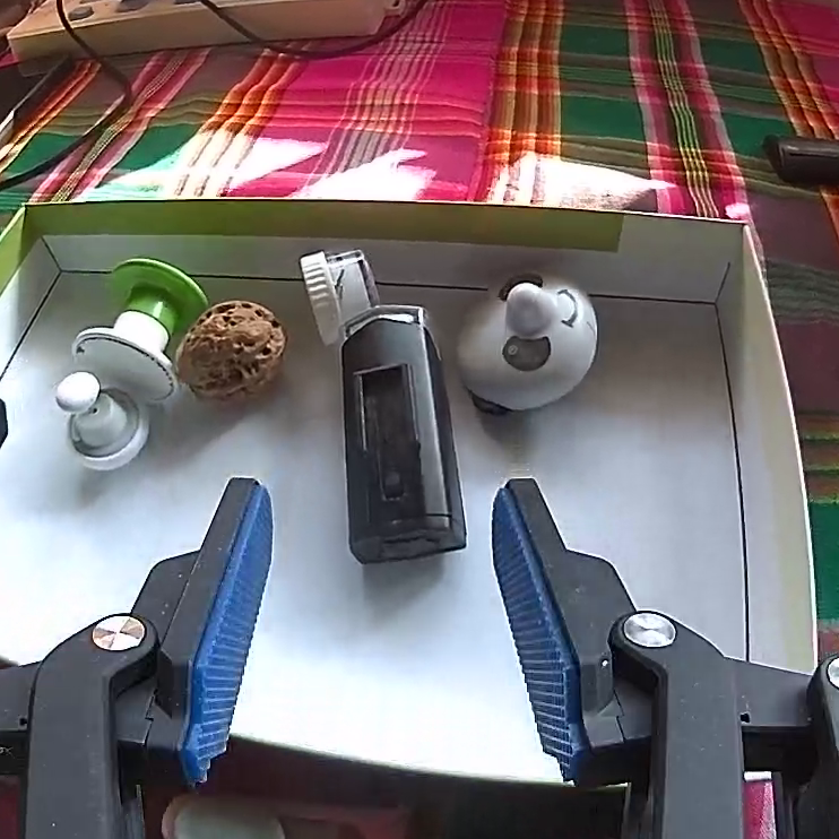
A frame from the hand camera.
Question: Any idea how wide the walnut is (centimeters)? Round it. Digits only.
Answer: 3

Question: Please estimate how far the box @ [665, 466] lies from the walnut @ [232, 354]. Measure in centimeters. Round it. Digits only.
Answer: 12

Question: What's the camera's distance to the walnut (centimeters)? Round it. Digits only.
Answer: 18

